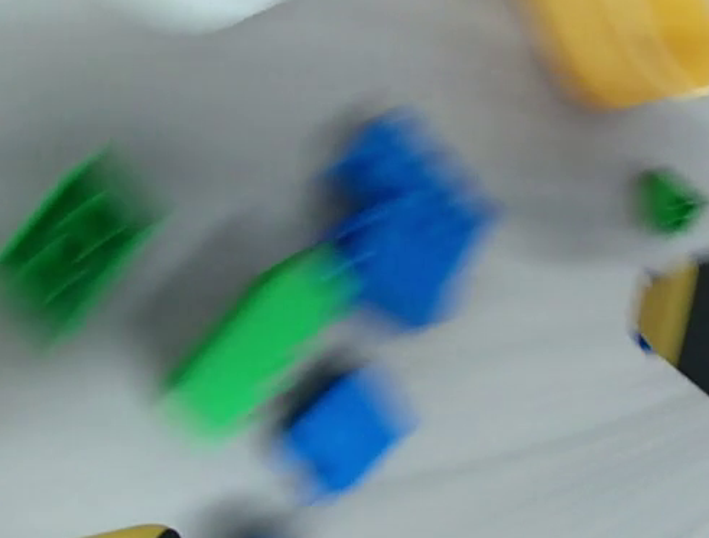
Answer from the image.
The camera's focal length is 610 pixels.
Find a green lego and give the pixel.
(251, 344)

